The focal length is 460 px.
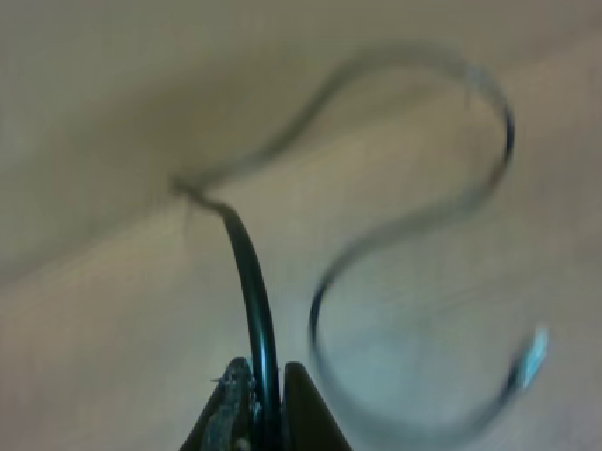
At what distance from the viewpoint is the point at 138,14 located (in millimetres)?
240

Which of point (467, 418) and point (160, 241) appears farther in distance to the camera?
point (160, 241)

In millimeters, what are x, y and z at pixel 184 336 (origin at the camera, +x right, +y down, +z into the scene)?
(-81, 78, 314)

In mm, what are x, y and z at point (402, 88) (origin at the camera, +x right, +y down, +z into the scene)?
(86, -117, 391)

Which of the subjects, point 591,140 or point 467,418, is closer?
point 467,418

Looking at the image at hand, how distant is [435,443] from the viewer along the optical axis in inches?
10.68

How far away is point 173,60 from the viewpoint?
273mm

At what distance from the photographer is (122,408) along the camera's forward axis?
0.972 ft

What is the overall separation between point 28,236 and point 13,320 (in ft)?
0.212

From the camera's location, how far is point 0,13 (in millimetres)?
210

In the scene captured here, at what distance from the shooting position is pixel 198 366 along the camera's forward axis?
304 mm

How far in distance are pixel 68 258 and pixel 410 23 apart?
31.8 cm

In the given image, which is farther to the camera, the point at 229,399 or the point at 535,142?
the point at 535,142

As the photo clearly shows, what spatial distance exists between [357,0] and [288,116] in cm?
9.8

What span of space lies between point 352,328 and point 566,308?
13.6 centimetres

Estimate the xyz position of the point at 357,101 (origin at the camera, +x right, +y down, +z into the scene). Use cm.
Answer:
(4.6, -10.3, 37.9)

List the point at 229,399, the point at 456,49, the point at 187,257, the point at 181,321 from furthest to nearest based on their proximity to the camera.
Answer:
the point at 456,49
the point at 187,257
the point at 181,321
the point at 229,399

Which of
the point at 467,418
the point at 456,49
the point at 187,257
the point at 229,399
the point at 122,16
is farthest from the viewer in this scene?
the point at 456,49

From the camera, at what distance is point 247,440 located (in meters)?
0.063

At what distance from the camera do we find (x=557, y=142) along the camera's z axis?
35.4cm

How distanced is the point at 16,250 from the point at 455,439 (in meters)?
0.335

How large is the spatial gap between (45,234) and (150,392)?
148 mm

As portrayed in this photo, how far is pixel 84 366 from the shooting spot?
12.26 inches
